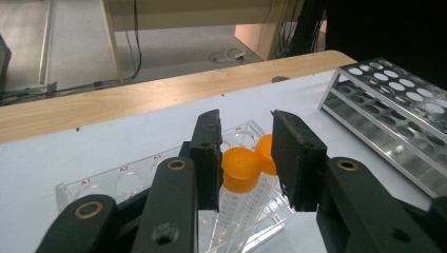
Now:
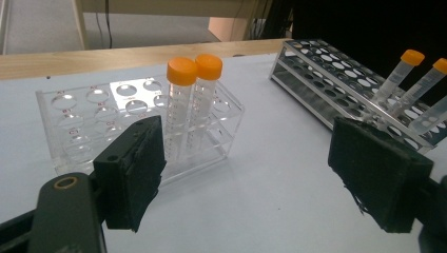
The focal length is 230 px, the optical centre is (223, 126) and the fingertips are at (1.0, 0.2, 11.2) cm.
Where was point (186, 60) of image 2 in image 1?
[244, 154]
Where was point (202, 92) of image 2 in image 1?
[264, 184]
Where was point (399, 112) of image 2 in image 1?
out of view
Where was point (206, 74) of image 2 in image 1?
[268, 167]
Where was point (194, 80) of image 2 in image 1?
[256, 182]
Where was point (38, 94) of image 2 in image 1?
[58, 189]
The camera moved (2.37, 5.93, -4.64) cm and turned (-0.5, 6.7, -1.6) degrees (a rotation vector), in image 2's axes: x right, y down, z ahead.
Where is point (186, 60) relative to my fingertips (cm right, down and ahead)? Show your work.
In image 1: (244, 154)
Lens distortion: small
Corrected for the turn = (244, 154) rotated by (0.5, -6.7, 1.6) degrees = (216, 152)
Shift in y = 152 - 60 = 92 px
Pixels from centre = 152 - 126 = 26 px
Depth = (focal length × move down - pixels from centre × move ahead) / shift = (230 × 5.93 - 26 × (-4.64)) / 92 = (1363.9 - (-120.64)) / 92 = 1484.54 / 92 = 16.1 cm
Right of the camera = (x - centre x) × depth / focal length = (186 - 223) × 16.1 / 230 = -2.6 cm
Down from the camera = (y - centre y) × depth / focal length = (60 - 126) × 16.1 / 230 = -4.6 cm
Offset = (right, down, depth) - fingertips = (-2.6, -4.6, 16.1) - (1.0, 0.2, 11.2) = (-3.6, -4.8, 4.9) cm
Between the fingers? no
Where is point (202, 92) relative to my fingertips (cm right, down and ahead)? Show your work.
In image 1: (264, 184)
Lens distortion: small
Corrected for the turn = (264, 184) rotated by (0.5, -6.7, 1.6) degrees = (235, 182)
Shift in y = 182 - 92 = 90 px
Pixels from centre = 182 - 126 = 56 px
Depth = (focal length × move down - pixels from centre × move ahead) / shift = (230 × 5.93 - 56 × (-4.64)) / 90 = (1363.9 - (-259.84)) / 90 = 1623.74 / 90 = 18.0 cm
Right of the camera = (x - centre x) × depth / focal length = (202 - 223) × 18.0 / 230 = -1.6 cm
Down from the camera = (y - centre y) × depth / focal length = (92 - 126) × 18.0 / 230 = -2.7 cm
Offset = (right, down, depth) - fingertips = (-1.6, -2.7, 18.0) - (1.0, 0.2, 11.2) = (-2.6, -2.9, 6.8) cm
Between the fingers? no
